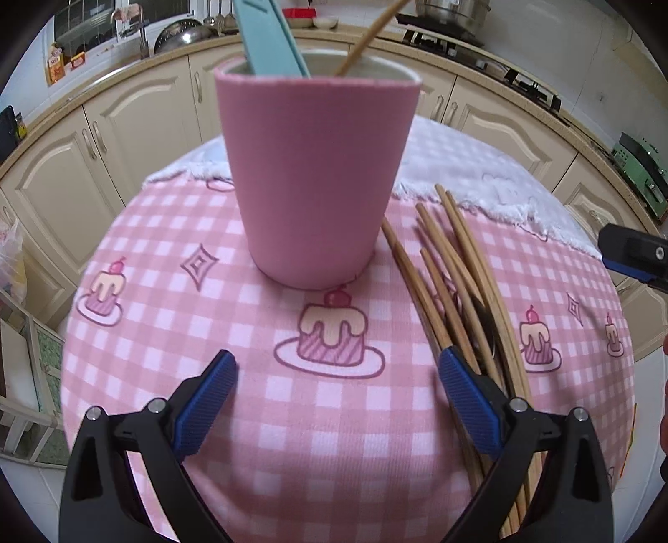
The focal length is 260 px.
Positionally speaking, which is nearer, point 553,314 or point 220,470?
point 220,470

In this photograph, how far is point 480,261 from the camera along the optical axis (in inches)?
6.21

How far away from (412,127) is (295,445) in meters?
0.346

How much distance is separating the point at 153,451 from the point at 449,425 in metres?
0.129

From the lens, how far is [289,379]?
4.56 inches

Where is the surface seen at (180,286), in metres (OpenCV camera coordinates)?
(-0.094, 0.004, 0.134)

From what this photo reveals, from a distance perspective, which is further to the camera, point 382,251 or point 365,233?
point 382,251

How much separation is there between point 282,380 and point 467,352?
0.096 meters

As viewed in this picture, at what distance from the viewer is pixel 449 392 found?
9.9cm

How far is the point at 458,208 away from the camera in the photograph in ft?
0.624

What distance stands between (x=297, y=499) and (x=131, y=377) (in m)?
0.106

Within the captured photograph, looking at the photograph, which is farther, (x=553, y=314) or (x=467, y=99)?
(x=467, y=99)

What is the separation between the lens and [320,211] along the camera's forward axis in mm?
95

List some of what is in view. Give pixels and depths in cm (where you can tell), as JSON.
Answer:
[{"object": "pink checked cloth", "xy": [167, 334], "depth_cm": 11.7}, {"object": "pink cup", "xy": [317, 180], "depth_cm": 8.2}, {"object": "light-blue utensil", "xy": [272, 38]}]

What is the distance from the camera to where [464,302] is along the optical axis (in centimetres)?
14.0

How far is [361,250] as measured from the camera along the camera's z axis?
13.0 cm

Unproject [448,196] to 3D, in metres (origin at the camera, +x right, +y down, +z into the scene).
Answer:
(0.095, -0.070, 0.196)

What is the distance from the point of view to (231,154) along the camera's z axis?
86 mm
